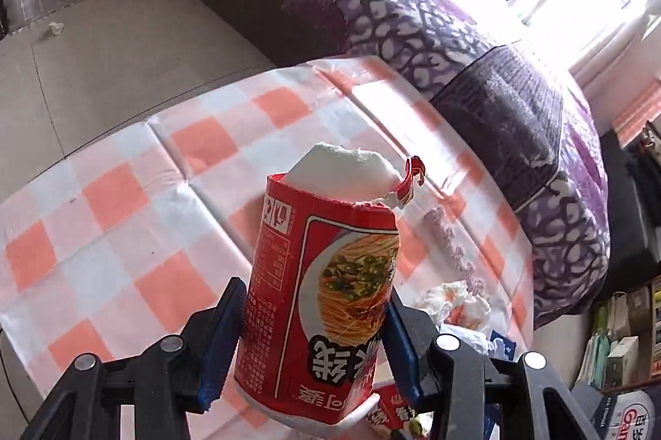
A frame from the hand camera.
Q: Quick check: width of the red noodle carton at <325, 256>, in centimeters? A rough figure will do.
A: 4 centimeters
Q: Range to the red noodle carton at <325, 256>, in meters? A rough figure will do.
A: 0.08 meters
